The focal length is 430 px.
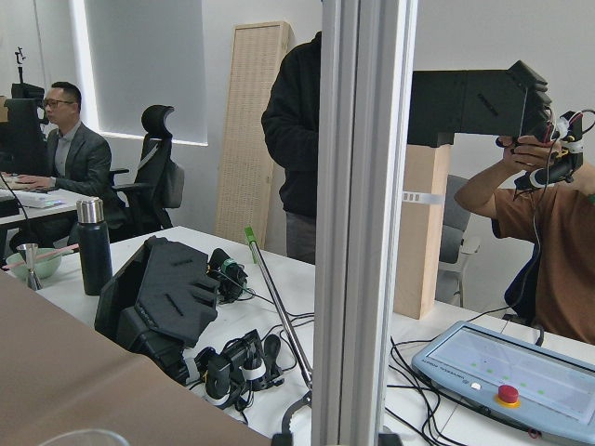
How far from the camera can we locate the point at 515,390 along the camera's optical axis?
67.4cm

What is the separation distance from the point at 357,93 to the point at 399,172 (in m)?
0.065

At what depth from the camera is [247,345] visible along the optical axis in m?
0.669

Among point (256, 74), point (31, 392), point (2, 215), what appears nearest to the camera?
point (31, 392)

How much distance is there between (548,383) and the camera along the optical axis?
0.724m

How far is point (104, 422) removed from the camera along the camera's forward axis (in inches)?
20.74

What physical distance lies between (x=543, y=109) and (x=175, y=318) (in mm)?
765

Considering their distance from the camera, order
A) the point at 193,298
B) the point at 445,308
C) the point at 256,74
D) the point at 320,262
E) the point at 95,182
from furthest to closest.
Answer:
the point at 256,74
the point at 95,182
the point at 445,308
the point at 193,298
the point at 320,262

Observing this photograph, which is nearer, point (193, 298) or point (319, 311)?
point (319, 311)

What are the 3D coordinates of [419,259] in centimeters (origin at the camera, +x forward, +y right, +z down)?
(96.0, 27.0, 8.5)

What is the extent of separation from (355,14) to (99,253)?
3.153 feet

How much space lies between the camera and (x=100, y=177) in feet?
7.935

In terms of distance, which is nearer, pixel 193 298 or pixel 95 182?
pixel 193 298

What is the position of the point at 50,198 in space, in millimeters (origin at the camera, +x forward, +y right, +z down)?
(2026, -1170, -110)

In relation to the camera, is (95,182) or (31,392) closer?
(31,392)

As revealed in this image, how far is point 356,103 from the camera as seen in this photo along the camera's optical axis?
1.008 feet

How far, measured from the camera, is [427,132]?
0.886 metres

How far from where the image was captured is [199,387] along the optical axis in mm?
737

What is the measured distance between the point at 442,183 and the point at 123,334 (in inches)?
28.08

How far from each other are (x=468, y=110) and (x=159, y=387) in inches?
28.30

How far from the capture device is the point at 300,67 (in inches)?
53.63

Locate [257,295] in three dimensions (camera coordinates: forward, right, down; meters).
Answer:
(1.102, -0.107, 0.188)

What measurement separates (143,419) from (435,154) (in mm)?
708
